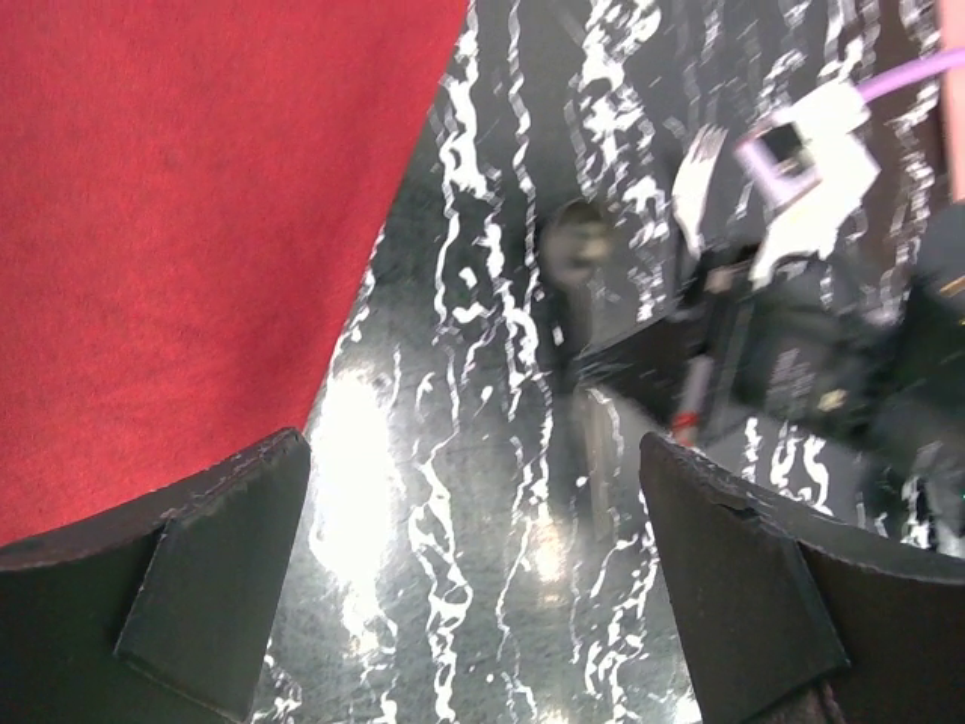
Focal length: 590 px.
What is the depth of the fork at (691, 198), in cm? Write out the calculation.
Real size ~ 8.3 cm
Endpoints: (683, 238), (706, 125)
Size in the image = sqrt((706 - 683)**2 + (238 - 125)**2) = 115 px
Depth = focal length * real size / size in the image = 590 * 8.3 / 115 = 42.6 cm
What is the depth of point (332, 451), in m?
0.310
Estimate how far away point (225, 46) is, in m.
0.278
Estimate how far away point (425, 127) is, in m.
0.324
